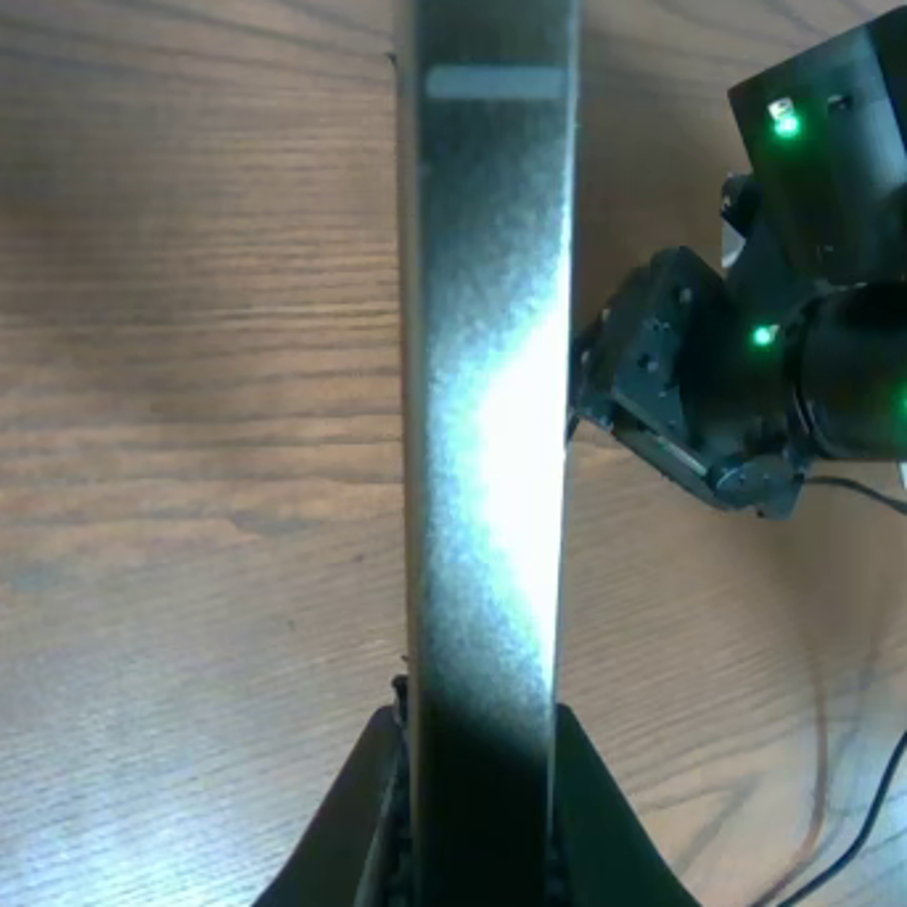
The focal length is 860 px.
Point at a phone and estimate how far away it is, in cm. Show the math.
Location: (490, 368)
Opposite edges: (404, 444), (560, 448)
Apparent span = √((560 − 404)² + (448 − 444)²) = 156 px
True span ≈ 1.1 cm
Depth = focal length × true span ÷ apparent span = 860 × 1.1 ÷ 156 = 6.1 cm
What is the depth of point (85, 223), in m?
0.32
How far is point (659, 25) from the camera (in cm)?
49.1
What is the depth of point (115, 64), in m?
0.34
